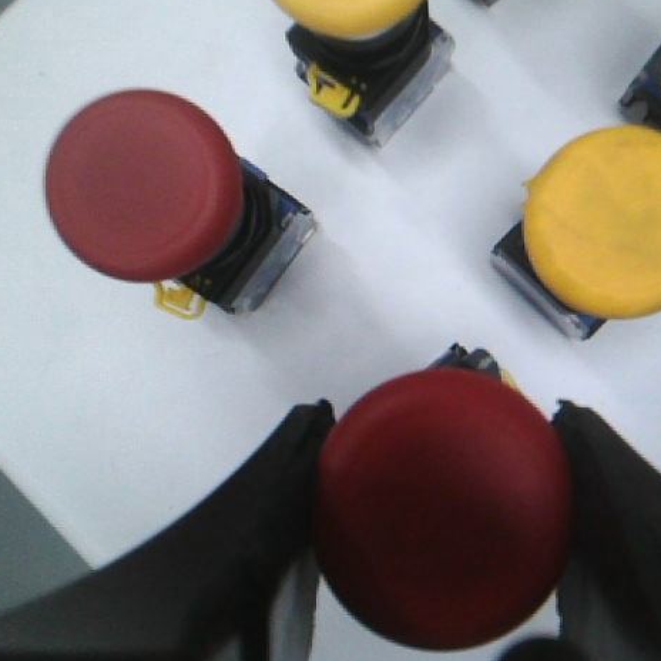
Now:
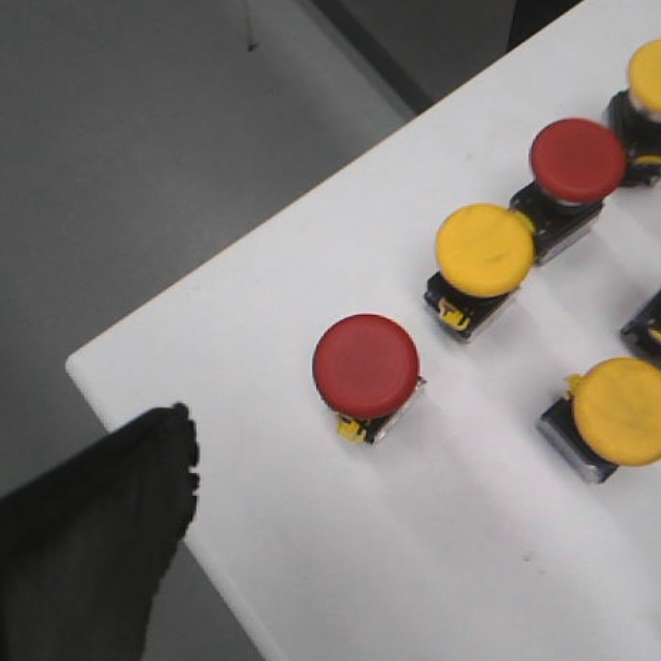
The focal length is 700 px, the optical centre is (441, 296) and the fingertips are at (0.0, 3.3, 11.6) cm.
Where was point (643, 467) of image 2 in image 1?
[649, 317]
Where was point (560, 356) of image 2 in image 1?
[523, 152]
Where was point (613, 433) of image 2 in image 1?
[592, 266]
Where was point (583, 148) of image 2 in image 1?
out of view
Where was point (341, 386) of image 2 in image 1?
[97, 234]
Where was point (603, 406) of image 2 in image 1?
[574, 219]
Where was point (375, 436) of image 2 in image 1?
[234, 303]
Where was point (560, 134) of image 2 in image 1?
out of view
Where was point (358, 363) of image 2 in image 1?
[122, 188]
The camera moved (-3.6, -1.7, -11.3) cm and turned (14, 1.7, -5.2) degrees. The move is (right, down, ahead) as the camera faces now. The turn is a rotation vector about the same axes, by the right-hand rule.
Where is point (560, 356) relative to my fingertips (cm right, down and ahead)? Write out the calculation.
Same point in image 1: (523, 152)
Lens distortion: small
Without the rotation = (523, 152) rotated by (-14, -1.7, 5.2) degrees = (505, 332)
Shift in x = 505 - 560 = -55 px
Pixels from centre = 505 - 441 = 64 px
Depth = (focal length * move right - pixels from centre * move ahead) / shift = (700 * (-3.6) - 64 * (-11.3)) / (-55) = (-2520 - (-723.2)) / (-55) = -1796.8 / (-55) = 32.7 cm
Right of the camera = (x - centre x) * depth / focal length = (560 - 441) * 32.7 / 700 = 5.6 cm
Down from the camera = (y - centre y) * depth / focal length = (356 - 296) * 32.7 / 700 = 2.8 cm
From the fingertips = (right, down, depth) - fingertips = (5.6, 2.8, 32.7) - (0.0, 3.3, 11.6) = (5.6, -0.5, 21.1) cm
Is that point where the fingertips would close? no
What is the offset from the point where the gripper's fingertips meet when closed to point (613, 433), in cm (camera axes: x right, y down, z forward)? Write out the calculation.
Same point in image 1: (592, 266)
Lens distortion: small
Without the rotation = (592, 266) rotated by (-14, -1.7, 5.2) degrees = (568, 452)
Shift in x = 568 - 613 = -45 px
Pixels from centre = 568 - 441 = 127 px
Depth = (focal length * move right - pixels from centre * move ahead) / shift = (700 * (-3.6) - 127 * (-11.3)) / (-45) = (-2520 - (-1435.1)) / (-45) = -1084.9 / (-45) = 24.1 cm
Right of the camera = (x - centre x) * depth / focal length = (613 - 441) * 24.1 / 700 = 5.9 cm
Down from the camera = (y - centre y) * depth / focal length = (433 - 296) * 24.1 / 700 = 4.7 cm
From the fingertips = (right, down, depth) - fingertips = (5.9, 4.7, 24.1) - (0.0, 3.3, 11.6) = (5.9, 1.4, 12.5) cm
Is that point where the fingertips would close? no
